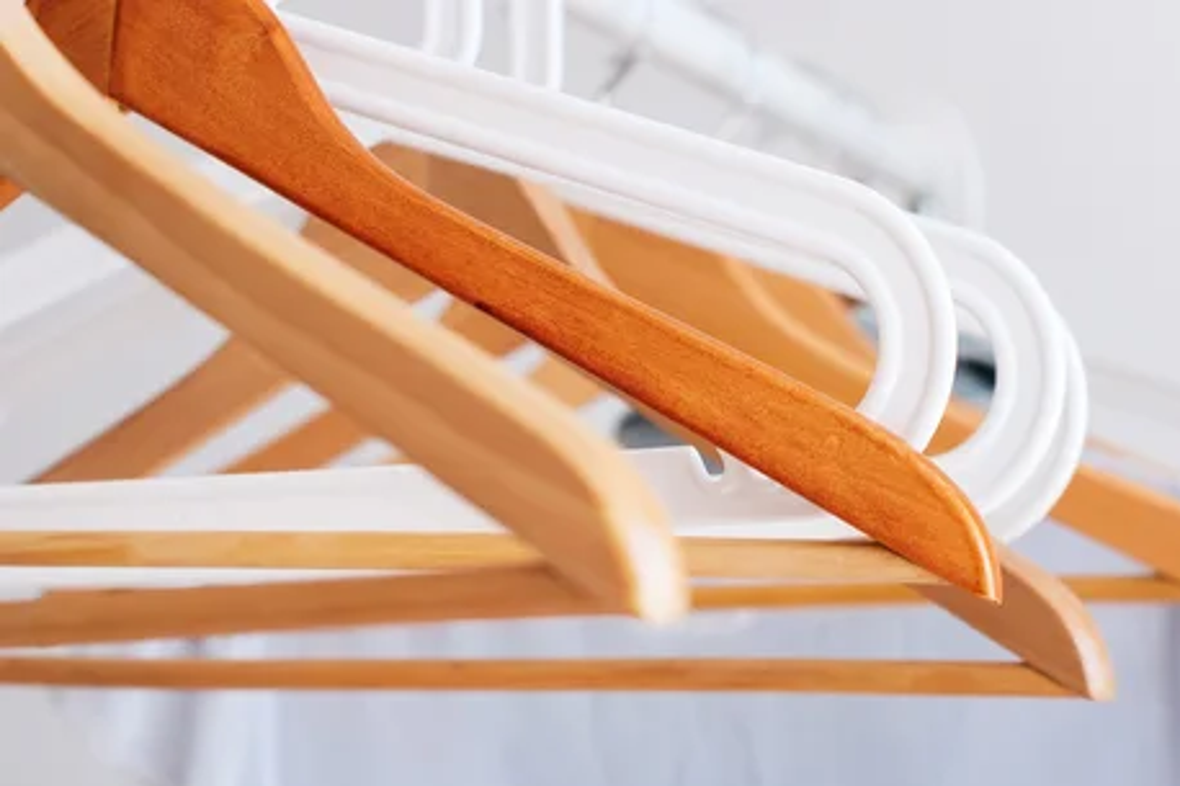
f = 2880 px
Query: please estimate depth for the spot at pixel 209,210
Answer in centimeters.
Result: 51.5 centimeters
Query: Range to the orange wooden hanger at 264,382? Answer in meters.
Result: 0.819 meters
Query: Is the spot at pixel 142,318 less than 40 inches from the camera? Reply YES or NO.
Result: YES
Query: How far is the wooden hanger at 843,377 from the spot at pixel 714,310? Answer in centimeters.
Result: 4.9 centimeters
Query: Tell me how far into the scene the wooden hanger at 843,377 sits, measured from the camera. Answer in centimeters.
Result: 78.3 centimeters
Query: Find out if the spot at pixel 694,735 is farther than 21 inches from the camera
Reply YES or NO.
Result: YES
